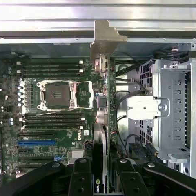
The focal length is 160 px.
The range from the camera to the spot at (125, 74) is forty-two centimetres.
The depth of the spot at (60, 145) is forty centimetres.
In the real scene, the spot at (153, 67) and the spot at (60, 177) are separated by twenty-nine centimetres, point to point.
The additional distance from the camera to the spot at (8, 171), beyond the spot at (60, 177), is thirty centimetres.
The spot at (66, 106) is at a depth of thirty-nine centimetres.
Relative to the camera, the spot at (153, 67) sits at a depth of thirty-three centimetres.
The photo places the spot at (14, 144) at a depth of thirty-nine centimetres.
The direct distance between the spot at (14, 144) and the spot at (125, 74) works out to thirty-three centimetres.
